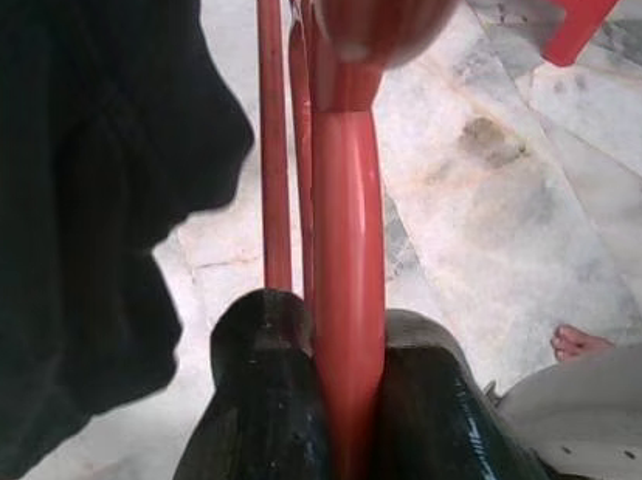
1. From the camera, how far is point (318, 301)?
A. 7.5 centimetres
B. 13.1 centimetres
A
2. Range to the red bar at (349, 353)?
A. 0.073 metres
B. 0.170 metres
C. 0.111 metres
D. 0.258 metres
A
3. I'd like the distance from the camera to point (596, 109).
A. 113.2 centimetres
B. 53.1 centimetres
A
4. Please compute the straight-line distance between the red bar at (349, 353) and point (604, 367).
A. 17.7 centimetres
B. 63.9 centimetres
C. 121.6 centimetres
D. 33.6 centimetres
D
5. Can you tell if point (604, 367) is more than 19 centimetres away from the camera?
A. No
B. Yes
B
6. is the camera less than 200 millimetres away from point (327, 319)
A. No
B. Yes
B
